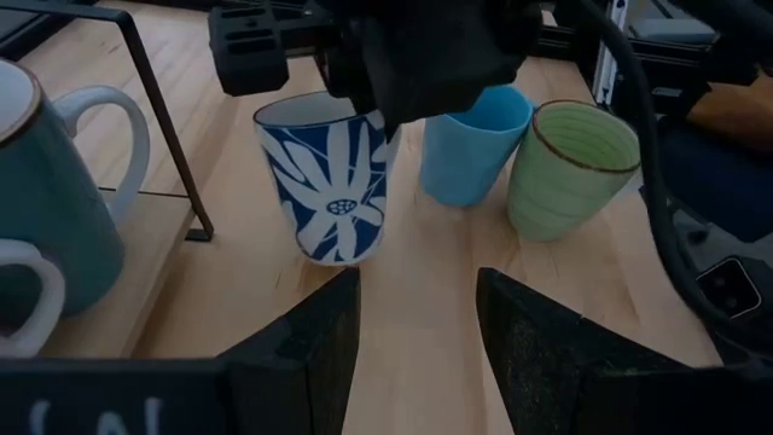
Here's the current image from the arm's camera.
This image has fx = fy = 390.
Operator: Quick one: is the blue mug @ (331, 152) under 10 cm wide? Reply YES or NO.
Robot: YES.
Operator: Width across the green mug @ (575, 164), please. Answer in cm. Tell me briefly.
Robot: Best guess: 7.9 cm.
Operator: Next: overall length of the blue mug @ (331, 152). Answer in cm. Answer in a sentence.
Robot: I make the blue mug @ (331, 152) about 12.0 cm.
